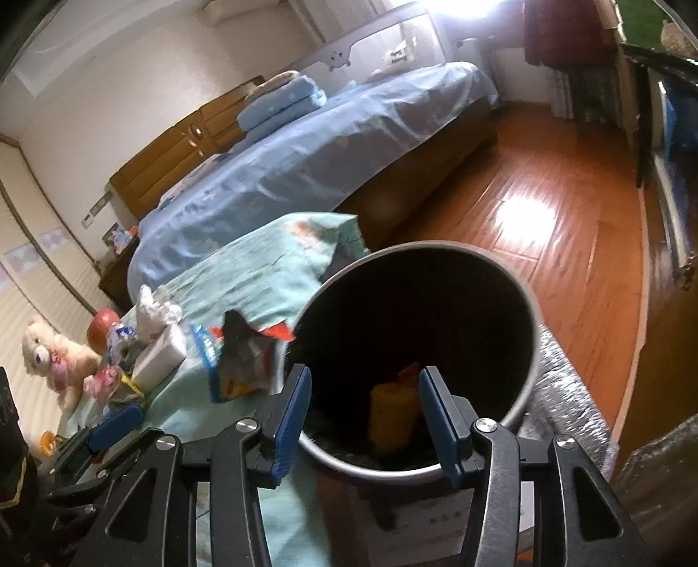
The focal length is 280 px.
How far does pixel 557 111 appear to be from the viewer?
1316 millimetres

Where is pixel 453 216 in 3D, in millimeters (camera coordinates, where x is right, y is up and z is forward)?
(396, 261, 1019)

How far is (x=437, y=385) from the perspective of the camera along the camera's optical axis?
0.315 feet

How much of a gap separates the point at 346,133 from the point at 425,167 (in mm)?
408

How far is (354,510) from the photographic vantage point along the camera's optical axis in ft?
0.57

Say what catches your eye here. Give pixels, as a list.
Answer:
- red scrap [408,374]

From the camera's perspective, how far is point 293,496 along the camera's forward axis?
143 millimetres

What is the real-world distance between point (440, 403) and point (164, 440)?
0.299 feet

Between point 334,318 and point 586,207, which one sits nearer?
point 334,318

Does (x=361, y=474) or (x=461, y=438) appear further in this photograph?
(x=361, y=474)

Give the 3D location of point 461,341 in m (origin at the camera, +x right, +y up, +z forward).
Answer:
(0.118, -0.061, 0.277)

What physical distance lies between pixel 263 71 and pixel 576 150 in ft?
9.39

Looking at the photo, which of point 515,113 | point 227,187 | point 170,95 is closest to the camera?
point 227,187

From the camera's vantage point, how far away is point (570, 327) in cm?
53.6

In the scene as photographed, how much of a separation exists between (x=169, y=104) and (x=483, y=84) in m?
2.54

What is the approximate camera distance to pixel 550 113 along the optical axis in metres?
1.41

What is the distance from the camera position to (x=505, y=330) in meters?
0.21

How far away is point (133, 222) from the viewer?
1896 millimetres
